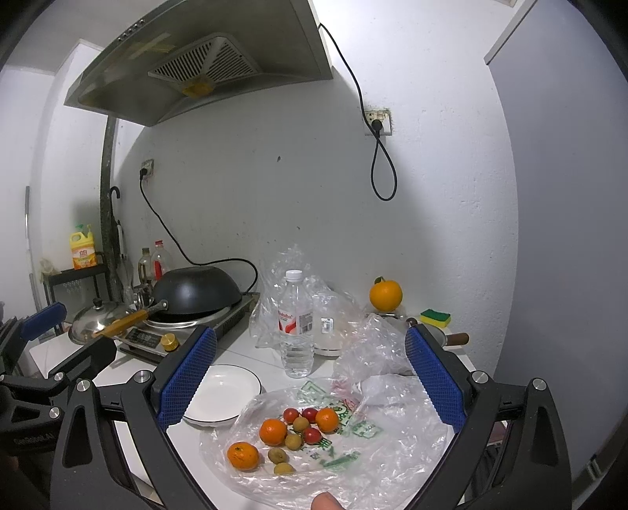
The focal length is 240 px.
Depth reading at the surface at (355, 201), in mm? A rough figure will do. 725
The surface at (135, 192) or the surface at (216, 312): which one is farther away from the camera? surface at (135, 192)
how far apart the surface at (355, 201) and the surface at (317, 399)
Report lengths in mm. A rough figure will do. 563
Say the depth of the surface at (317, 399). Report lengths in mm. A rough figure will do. 374
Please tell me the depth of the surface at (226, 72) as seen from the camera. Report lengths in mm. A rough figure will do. 608
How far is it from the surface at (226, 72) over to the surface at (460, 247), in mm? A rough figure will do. 977
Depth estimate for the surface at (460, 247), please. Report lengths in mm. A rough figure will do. 667
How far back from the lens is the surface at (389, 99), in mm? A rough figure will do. 644
